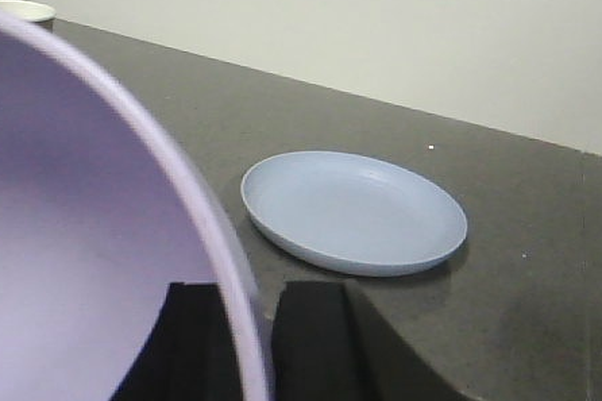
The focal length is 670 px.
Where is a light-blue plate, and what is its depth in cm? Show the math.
Position in the image: (350, 214)
Opposite edges: (242, 192), (465, 236)
Apparent span = √((465 − 242)² + (236 − 192)²) = 227 px
True span ≈ 21.6 cm
Distance = focal length × true span / apparent span = 670 × 21.6 / 227 = 63.8 cm
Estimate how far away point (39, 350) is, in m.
0.161
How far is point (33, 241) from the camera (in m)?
0.159
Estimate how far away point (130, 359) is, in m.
0.151
